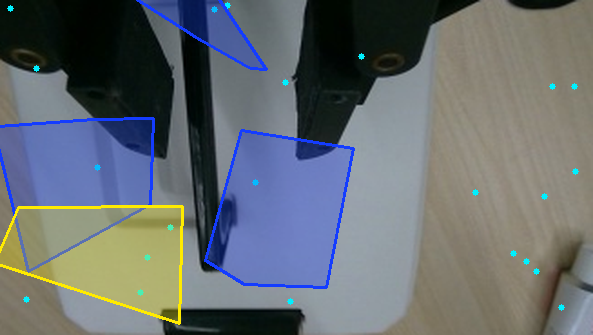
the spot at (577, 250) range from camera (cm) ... 22
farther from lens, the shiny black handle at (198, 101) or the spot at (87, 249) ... spot at (87, 249)
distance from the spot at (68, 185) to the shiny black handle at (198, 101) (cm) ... 11
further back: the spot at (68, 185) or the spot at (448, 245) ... spot at (448, 245)
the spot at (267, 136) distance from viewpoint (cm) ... 17
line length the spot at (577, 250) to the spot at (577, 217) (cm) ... 2
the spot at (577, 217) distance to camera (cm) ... 21
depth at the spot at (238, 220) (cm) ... 18
